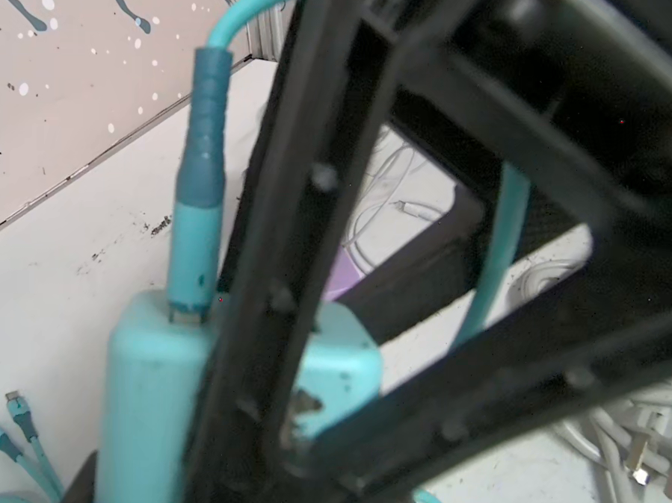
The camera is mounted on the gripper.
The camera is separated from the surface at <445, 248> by 10.6 cm.
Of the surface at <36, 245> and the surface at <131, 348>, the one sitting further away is the surface at <36, 245>.
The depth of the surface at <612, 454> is 29.1 cm.
